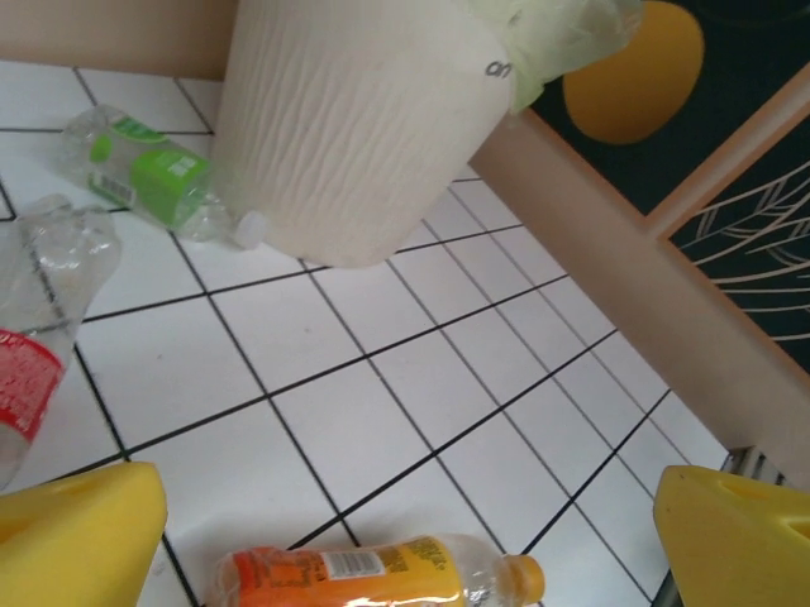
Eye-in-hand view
If some code reports x(the label at [32, 372]) > x(the orange-labelled bottle at [428, 569]) for this photo, which way across the image, right or left, does its x-axis run?
Answer:
left
If a loop walks image rows from top to bottom, which of the label at [32, 372] or the orange-labelled bottle at [428, 569] does it hit last?
Answer:
the orange-labelled bottle
If the label at [32, 372] and the orange-labelled bottle at [428, 569] got mixed up and traded places, where would the label at [32, 372] sit relative to the orange-labelled bottle at [428, 569] afterward, left or right?
Answer:
right
